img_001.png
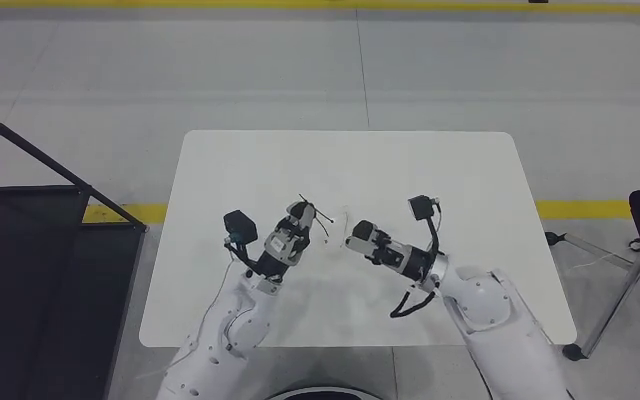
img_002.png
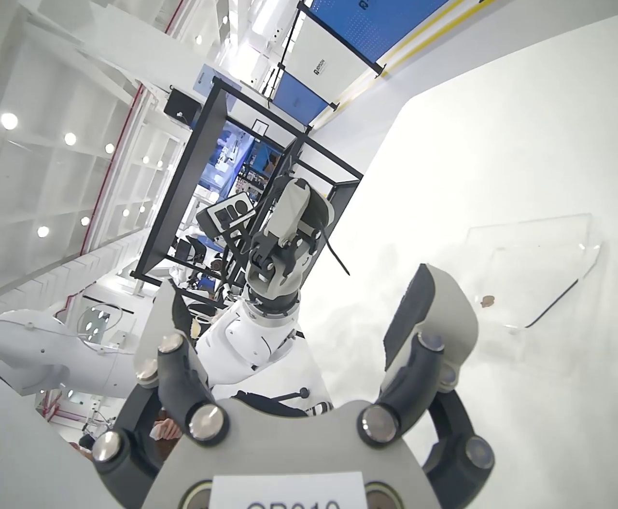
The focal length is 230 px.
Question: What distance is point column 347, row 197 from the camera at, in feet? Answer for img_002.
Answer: About 3.6 feet from the camera.

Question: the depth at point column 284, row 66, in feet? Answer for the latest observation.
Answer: About 11.0 feet from the camera.

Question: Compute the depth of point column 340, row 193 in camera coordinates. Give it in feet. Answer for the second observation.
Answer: It's roughly 4.0 feet from the lens.

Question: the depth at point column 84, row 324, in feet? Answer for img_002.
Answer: 13.4 feet or so.

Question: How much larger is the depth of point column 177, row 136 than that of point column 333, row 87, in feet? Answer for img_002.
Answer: Estimated 3.3 feet.

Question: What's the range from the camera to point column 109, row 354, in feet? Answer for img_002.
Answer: It's roughly 1.3 feet from the lens.

